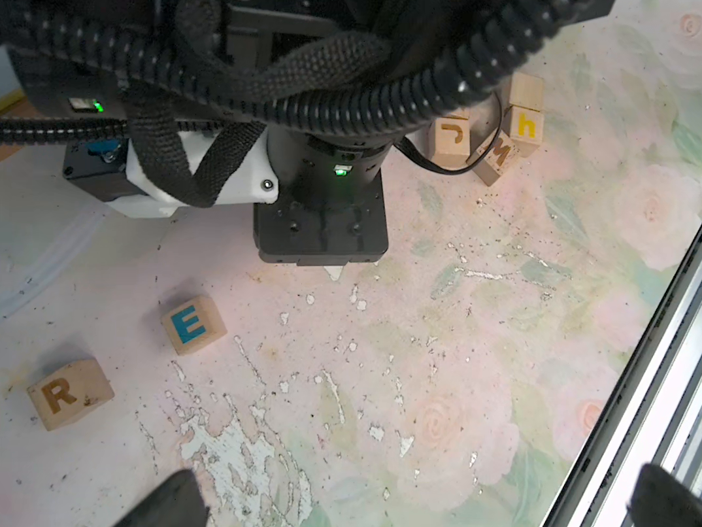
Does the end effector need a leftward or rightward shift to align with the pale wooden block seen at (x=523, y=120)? Right
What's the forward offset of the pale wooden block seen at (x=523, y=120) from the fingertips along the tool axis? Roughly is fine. 30 cm
